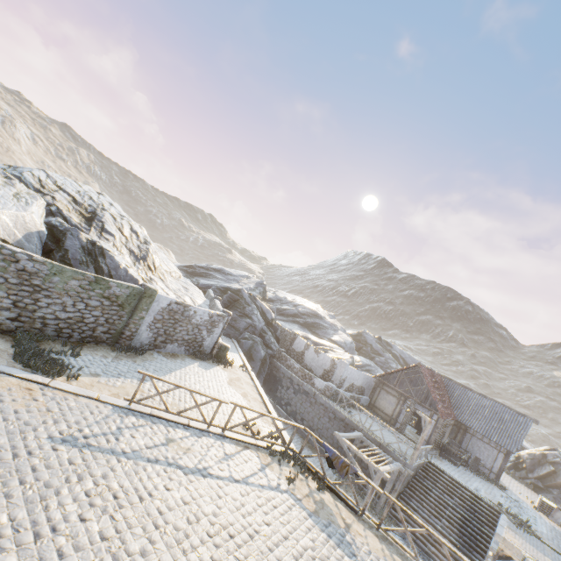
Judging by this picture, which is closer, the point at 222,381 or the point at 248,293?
the point at 222,381

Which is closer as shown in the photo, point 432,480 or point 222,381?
point 222,381

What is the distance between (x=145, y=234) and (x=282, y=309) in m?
20.0

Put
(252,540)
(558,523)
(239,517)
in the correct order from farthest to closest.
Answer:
(558,523) → (239,517) → (252,540)

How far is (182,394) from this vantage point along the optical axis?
12.1 m

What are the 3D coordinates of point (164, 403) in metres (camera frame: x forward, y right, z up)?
(9.84, -4.08, -4.32)

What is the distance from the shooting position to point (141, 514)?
6152 millimetres

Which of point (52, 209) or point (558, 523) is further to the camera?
point (558, 523)

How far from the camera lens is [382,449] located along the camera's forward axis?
60.8ft

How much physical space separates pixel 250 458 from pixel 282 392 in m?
15.4

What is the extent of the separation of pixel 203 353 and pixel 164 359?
360 centimetres

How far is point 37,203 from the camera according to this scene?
519 inches

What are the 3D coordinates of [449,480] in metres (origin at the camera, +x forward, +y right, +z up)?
(18.80, 11.31, -13.42)

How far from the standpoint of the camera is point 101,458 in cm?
701

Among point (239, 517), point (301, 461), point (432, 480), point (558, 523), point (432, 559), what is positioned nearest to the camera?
point (239, 517)

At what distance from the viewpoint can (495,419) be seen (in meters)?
24.4

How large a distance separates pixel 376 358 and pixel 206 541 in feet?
129

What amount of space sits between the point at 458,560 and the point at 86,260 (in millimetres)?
24786

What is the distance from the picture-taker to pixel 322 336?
37562 millimetres

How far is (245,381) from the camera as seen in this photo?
1738 cm

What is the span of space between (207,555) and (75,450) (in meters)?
3.95

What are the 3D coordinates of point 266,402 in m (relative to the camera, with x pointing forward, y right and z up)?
(15.39, -0.75, -6.71)

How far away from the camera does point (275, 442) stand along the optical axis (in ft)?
37.5
